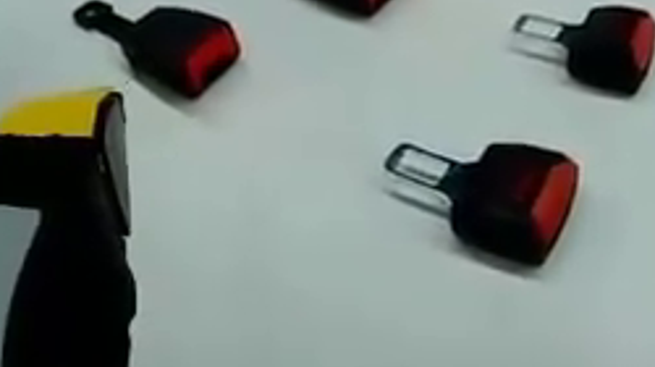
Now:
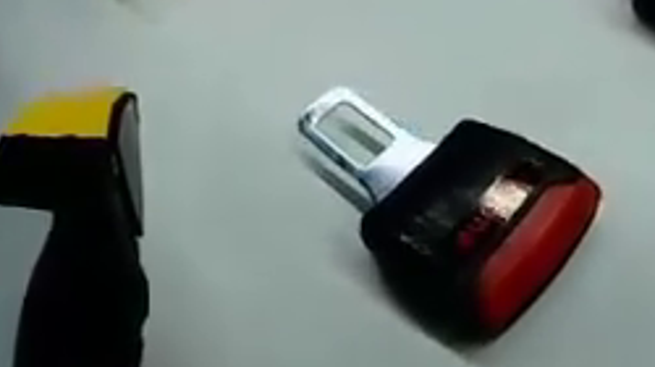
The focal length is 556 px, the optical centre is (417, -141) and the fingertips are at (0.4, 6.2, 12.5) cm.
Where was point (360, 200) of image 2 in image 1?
[432, 207]
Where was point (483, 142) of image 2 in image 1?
[508, 152]
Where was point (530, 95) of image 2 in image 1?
[517, 131]
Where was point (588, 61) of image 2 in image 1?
[546, 107]
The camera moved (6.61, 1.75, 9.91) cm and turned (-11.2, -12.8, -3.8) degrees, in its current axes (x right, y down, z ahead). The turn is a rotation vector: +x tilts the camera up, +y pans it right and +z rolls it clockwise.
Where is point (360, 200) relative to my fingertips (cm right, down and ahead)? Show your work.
Same point in image 1: (432, 207)
Lens distortion: large, but it has little effect on this depth
With the camera's turn undone = (432, 207) rotated by (11.2, 12.8, 3.8) degrees = (533, 81)
Disparity in x = 533 - 360 = 173 px
Pixels from centre = 533 - 417 = 116 px
Depth = (focal length × move right - pixels from centre × move ahead) / disparity = (556 × 6.61 - 116 × 9.91) / 173 = (3675.16 - 1149.56) / 173 = 2525.6 / 173 = 14.6 cm
Right of the camera ≈ -1.7 cm
Down from the camera ≈ 10.4 cm
From the fingertips = (right, down, depth) - fingertips = (-1.7, 10.4, 14.6) - (0.4, 6.2, 12.5) = (-2.1, 4.2, 2.1) cm
Between the fingers? no
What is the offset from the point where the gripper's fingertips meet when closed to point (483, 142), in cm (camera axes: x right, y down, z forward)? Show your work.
Same point in image 1: (508, 152)
Lens distortion: large, but it has little effect on this depth
With the camera's turn undone = (508, 152) rotated by (11.2, 12.8, 3.8) degrees = (613, 46)
Disparity in x = 613 - 483 = 130 px
Pixels from centre = 613 - 417 = 196 px
Depth = (focal length × move right - pixels from centre × move ahead) / disparity = (556 × 6.61 - 196 × 9.91) / 130 = (3675.16 - 1942.36) / 130 = 1732.8 / 130 = 13.3 cm
Right of the camera ≈ 1.8 cm
Down from the camera ≈ 7.5 cm
From the fingertips = (right, down, depth) - fingertips = (1.8, 7.5, 13.3) - (0.4, 6.2, 12.5) = (1.4, 1.3, 0.8) cm
Between the fingers? maybe
